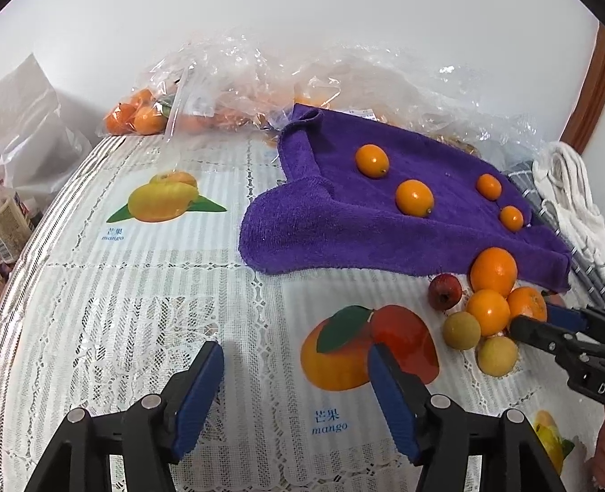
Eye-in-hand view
Operator: Not the pixel distance, the real one: how far is point (298, 68) from point (454, 209)? Roughly is fine.
Robot: 277 millimetres
Operator: For this photo, is point (107, 285) or point (181, 216) closer to the camera?
Robot: point (107, 285)
Operator: is point (298, 68) further away than 700 millimetres from cam
Return a boolean.
Robot: false
Operator: Compare the depth of point (264, 331) and point (454, 209). Which is farther?
Robot: point (454, 209)
Operator: Looking at this photo, what's the depth of point (370, 451)? Roughly is fine.
Robot: 96 millimetres
Operator: Range to point (379, 459)? Roughly is fine.
Robot: 94 millimetres
